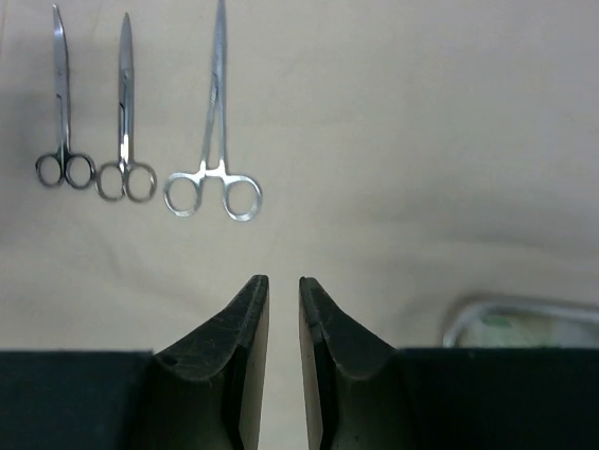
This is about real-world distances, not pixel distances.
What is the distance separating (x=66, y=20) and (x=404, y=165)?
0.893 ft

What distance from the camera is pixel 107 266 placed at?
0.318 m

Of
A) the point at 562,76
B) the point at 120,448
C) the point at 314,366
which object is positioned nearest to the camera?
the point at 120,448

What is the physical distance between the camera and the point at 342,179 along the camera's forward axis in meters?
0.289

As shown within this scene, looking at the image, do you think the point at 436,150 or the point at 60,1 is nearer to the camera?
the point at 436,150

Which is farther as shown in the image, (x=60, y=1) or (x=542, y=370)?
(x=60, y=1)

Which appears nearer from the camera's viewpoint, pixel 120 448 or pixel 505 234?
pixel 120 448

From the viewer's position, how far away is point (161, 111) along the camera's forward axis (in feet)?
0.992

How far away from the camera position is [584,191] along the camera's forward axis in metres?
0.269

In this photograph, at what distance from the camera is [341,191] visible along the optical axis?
29.0cm

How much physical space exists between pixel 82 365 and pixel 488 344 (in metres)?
0.263

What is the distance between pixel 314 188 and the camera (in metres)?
0.292

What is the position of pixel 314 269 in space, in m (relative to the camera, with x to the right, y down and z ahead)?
(0.010, 0.031, 0.297)

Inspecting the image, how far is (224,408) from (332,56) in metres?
0.273

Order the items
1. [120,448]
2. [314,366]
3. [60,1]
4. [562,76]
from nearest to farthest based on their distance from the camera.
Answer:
[120,448], [314,366], [562,76], [60,1]

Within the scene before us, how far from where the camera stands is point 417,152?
0.281m

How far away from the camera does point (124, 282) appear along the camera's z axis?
1.041ft

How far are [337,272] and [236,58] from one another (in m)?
0.166

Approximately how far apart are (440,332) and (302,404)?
4.42 inches

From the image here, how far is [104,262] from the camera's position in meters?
0.318

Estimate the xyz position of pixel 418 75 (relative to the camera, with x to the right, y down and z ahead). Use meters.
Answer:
(0.078, -0.098, 0.277)

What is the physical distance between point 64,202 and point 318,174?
0.200 metres

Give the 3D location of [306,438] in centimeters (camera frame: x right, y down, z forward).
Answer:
(0.5, 15.8, 30.7)
